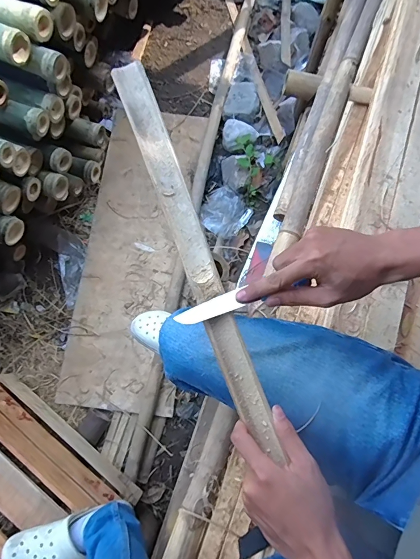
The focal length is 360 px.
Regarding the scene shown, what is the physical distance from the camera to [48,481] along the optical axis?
0.841 m

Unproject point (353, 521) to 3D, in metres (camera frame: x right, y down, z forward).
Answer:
(0.144, 0.244, 0.362)

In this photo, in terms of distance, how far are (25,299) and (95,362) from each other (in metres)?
0.360

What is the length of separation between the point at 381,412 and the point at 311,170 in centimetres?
50.1

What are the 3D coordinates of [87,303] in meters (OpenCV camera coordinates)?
(-0.446, 0.086, 1.310)

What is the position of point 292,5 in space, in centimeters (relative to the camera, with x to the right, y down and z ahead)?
(35.2, -117.1, 154.0)

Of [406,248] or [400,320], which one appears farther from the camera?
[400,320]

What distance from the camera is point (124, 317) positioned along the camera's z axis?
1291 mm

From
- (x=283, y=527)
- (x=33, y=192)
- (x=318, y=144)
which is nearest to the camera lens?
(x=283, y=527)

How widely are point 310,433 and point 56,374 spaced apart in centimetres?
104.1

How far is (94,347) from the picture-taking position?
1.254m

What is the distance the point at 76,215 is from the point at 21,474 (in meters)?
0.875

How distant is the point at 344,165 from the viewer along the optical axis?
66.0cm

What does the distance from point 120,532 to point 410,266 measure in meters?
0.636

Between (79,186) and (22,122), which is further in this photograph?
(79,186)

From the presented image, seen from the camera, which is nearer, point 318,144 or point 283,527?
point 283,527

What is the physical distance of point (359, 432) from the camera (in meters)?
0.390

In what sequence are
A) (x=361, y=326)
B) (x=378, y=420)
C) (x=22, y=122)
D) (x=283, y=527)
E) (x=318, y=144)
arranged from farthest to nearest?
(x=22, y=122) → (x=318, y=144) → (x=361, y=326) → (x=378, y=420) → (x=283, y=527)

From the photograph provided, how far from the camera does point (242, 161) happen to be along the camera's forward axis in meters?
1.338

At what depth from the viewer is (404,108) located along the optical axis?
0.582 metres

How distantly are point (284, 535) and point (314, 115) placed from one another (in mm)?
818

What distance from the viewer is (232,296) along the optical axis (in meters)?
0.369

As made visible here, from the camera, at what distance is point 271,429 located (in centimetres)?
36.1
